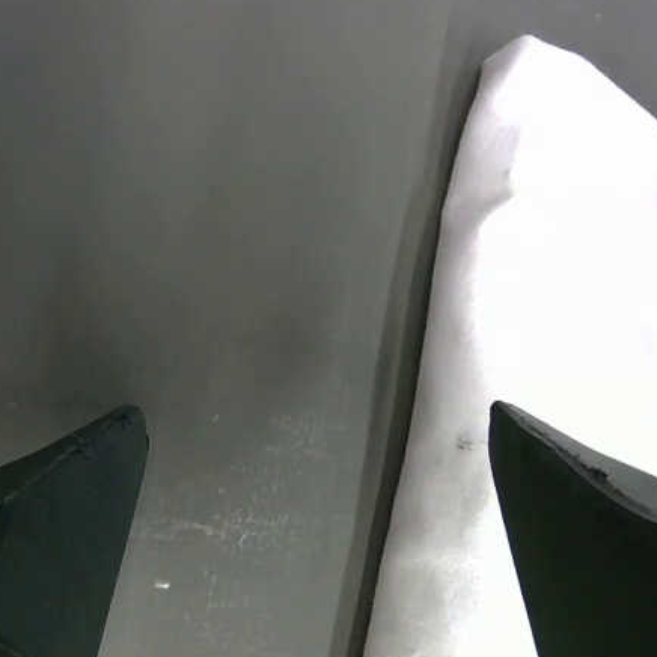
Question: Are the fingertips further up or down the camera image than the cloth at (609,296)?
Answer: down

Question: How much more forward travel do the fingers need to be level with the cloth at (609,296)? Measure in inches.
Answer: 2.3

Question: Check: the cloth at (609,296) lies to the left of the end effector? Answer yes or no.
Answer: no

